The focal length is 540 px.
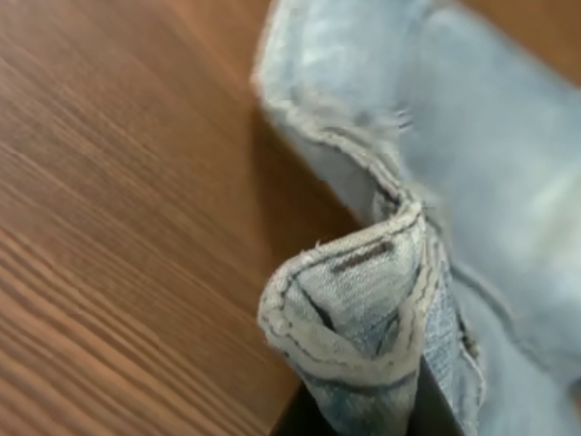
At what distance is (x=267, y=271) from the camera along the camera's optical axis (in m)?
0.30

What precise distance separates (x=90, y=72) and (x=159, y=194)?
0.07m

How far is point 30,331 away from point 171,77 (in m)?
0.13

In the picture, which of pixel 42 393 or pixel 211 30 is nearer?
pixel 42 393

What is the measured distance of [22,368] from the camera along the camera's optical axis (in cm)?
25.9

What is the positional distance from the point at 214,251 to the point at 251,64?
0.335 ft

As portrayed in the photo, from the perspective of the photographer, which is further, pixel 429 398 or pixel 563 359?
pixel 563 359

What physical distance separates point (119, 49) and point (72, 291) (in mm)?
115

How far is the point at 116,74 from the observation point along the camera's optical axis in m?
0.27

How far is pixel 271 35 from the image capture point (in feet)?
0.97

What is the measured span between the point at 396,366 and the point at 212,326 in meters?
0.23

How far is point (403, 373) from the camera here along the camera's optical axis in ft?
0.25

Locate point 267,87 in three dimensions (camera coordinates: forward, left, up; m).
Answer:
(0.292, 0.011, 0.070)

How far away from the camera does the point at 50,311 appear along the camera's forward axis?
0.860 feet

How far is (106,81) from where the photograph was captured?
0.27 metres

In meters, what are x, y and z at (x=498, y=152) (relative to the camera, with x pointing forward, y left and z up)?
(0.354, -0.142, 0.045)

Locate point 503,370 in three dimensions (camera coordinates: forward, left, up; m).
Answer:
(0.375, -0.152, -0.109)

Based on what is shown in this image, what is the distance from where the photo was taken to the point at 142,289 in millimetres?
278

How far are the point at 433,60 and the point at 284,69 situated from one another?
10.4cm

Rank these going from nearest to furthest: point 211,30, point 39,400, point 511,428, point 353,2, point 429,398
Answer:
point 429,398 → point 39,400 → point 211,30 → point 353,2 → point 511,428

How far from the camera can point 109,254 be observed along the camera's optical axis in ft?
0.89

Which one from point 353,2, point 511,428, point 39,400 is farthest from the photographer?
point 511,428

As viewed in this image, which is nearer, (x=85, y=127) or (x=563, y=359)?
(x=85, y=127)
